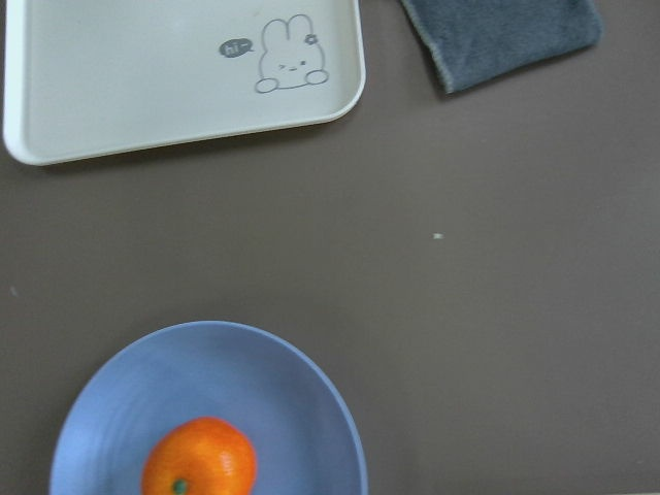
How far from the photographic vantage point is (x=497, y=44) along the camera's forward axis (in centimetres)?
35.5

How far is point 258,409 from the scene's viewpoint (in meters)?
0.351

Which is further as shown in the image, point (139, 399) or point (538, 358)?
point (139, 399)

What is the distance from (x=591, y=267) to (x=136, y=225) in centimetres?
34.8

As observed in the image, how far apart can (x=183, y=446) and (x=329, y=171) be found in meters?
0.220

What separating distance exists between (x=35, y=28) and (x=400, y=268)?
38.9cm

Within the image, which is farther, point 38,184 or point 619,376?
point 38,184

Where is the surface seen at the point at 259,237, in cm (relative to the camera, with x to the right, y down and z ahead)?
(-5.6, -0.6, 37.4)

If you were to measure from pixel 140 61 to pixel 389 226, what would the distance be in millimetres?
255

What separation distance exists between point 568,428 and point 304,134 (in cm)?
28.7

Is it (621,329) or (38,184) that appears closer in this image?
(621,329)

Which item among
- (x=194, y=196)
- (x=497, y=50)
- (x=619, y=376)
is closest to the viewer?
(x=619, y=376)

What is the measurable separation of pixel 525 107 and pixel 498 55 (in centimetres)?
4.4

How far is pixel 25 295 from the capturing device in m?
0.395

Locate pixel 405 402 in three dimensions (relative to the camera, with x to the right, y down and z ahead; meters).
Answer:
(0.053, 0.112, 0.341)

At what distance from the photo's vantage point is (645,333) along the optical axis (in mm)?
326

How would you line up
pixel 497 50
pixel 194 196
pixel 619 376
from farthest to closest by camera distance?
1. pixel 194 196
2. pixel 497 50
3. pixel 619 376

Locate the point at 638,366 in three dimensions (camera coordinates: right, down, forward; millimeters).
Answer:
(209, 82, 323)

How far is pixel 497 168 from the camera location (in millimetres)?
357

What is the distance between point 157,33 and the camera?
1.341 feet

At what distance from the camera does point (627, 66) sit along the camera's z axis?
35.4cm

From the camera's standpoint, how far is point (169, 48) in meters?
0.405

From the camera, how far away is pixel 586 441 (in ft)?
1.055
